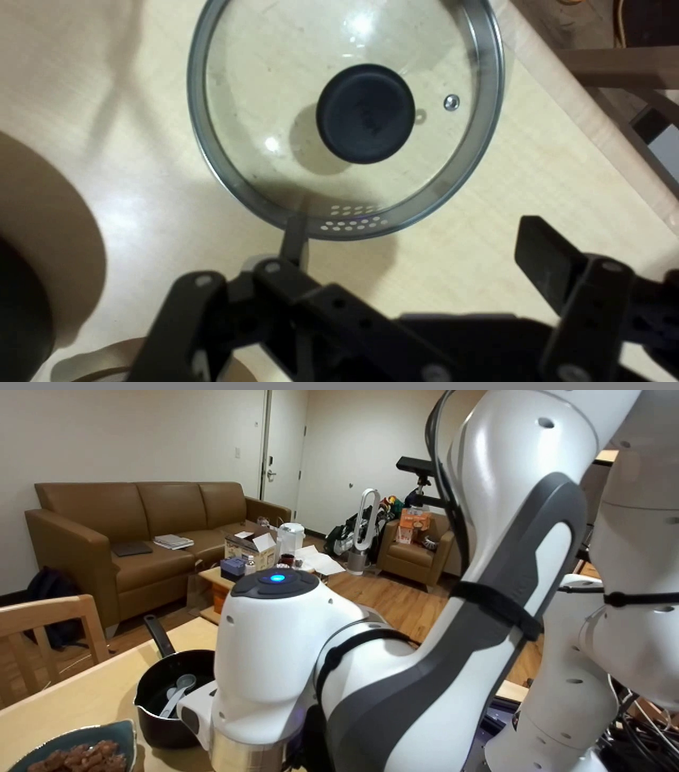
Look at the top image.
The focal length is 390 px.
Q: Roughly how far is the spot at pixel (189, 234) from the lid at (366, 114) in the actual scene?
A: approximately 19.0 centimetres
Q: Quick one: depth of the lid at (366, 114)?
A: approximately 20.5 centimetres
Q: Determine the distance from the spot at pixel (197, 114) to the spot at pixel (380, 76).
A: approximately 14.4 centimetres
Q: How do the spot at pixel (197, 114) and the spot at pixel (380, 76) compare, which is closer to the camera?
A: the spot at pixel (380, 76)
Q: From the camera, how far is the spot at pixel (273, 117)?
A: approximately 29.0 centimetres
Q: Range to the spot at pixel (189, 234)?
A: approximately 31.5 centimetres
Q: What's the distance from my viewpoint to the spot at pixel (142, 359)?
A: approximately 8.0 centimetres
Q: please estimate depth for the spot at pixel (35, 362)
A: approximately 29.6 centimetres
